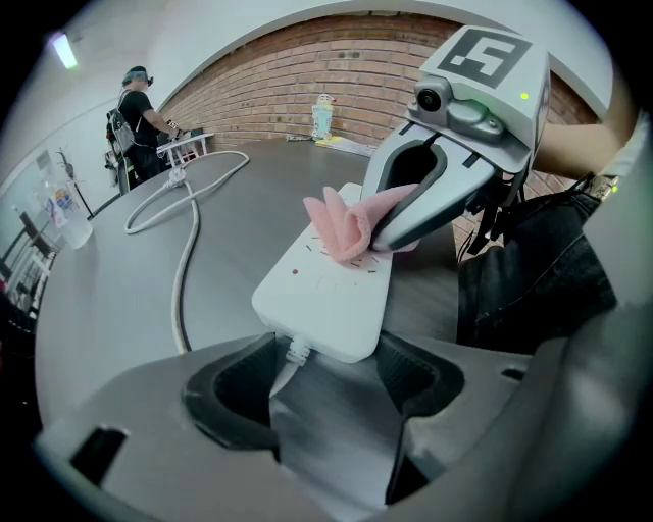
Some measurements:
Prompt: Please report the distance between the lens and point (304, 401). A rough figure will do.
Response: 8cm

Prompt: how far away is the white power strip seen at (329, 292) from the camera in this shot
A rough figure will do.
Response: 10cm

Prompt: Quick one: depth of point (443, 307)? A rough figure will do.
Response: 13cm

Prompt: What's the camera depth reading for point (207, 243)? A rough figure will do.
Response: 15cm

Prompt: Depth of point (300, 178) minus depth of point (270, 300)? A rough figure will do.
Response: 20cm

